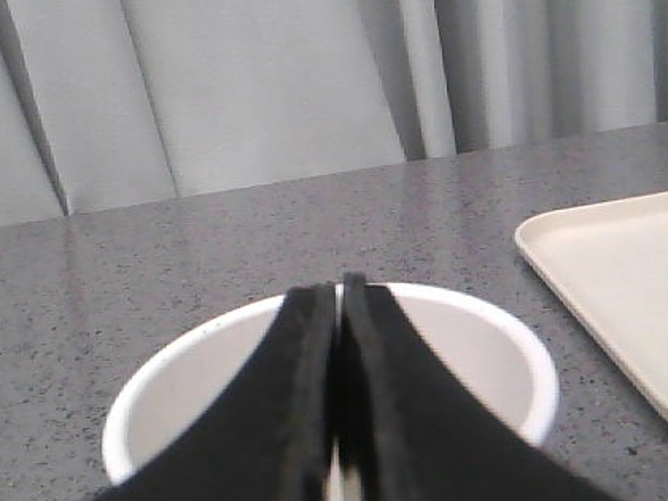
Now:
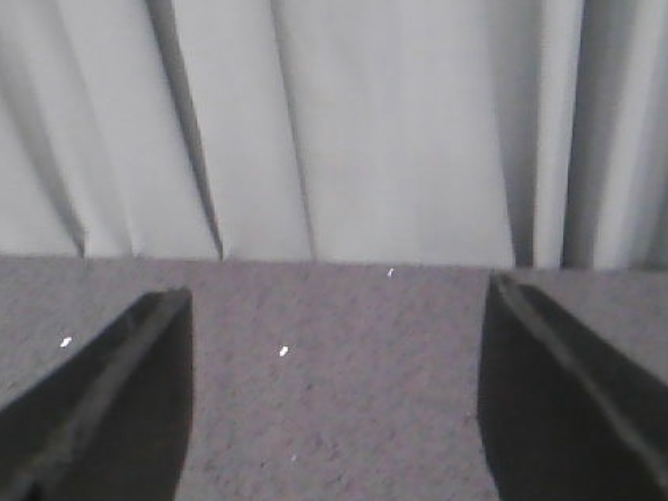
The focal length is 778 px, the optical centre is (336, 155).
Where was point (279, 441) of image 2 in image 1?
[128, 314]
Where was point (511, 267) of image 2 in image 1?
[403, 166]
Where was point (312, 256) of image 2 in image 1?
[175, 192]
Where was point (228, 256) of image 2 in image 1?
[73, 210]
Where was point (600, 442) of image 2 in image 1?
on the gripper
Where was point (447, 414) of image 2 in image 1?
[341, 257]
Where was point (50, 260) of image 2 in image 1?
out of view
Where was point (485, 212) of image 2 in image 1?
[360, 97]
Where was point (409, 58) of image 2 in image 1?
out of view
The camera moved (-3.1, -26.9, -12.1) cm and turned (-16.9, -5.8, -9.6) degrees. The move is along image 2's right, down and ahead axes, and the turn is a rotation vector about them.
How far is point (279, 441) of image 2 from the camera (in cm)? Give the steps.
Match in image 1: (128, 314)
Lens distortion: small
With the camera's turn undone = (128, 314) rotated by (16.9, 5.8, 9.6) degrees = (209, 53)
Parallax in y = 53 - 441 = -388 px
Pixels from centre = 53 - 155 = -102 px
Depth = (focal length · move down - pixels from centre · move ahead) / parallax = (778 · (-26.9) - (-102) · (-12.1)) / (-388) = (-20928.2 - 1234.2) / (-388) = -22162.4 / (-388) = 57.1 cm
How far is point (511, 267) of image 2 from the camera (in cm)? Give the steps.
Match in image 1: (403, 166)
Lens distortion: small
With the camera's turn undone = (403, 166) rotated by (16.9, 5.8, 9.6) degrees = (505, -51)
Parallax in y = -51 - 267 = -318 px
Pixels from centre = -51 - 155 = -206 px
Depth = (focal length · move down - pixels from centre · move ahead) / parallax = (778 · (-26.9) - (-206) · (-12.1)) / (-318) = (-20928.2 - 2492.6) / (-318) = -23420.8 / (-318) = 73.7 cm
